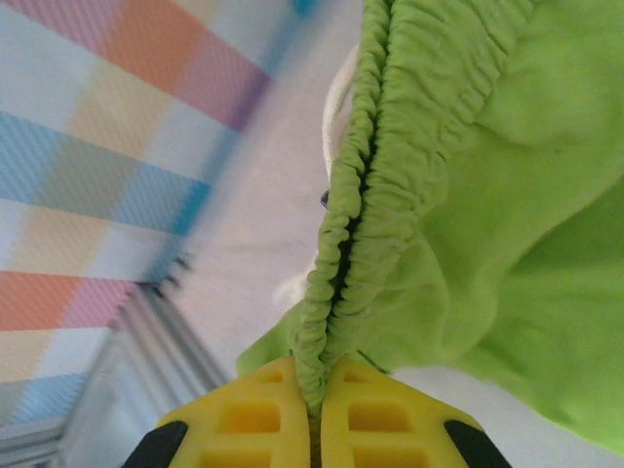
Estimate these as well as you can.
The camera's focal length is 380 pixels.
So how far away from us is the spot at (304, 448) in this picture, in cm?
Approx. 5.8 centimeters.
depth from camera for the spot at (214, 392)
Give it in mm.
Approx. 73 millimeters.
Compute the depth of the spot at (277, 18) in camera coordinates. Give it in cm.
Approx. 48.6 centimeters.
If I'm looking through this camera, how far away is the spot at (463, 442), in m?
Approx. 0.057 meters.
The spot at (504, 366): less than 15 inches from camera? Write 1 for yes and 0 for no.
1
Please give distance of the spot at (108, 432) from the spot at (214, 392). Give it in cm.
Approx. 58.1 centimeters.
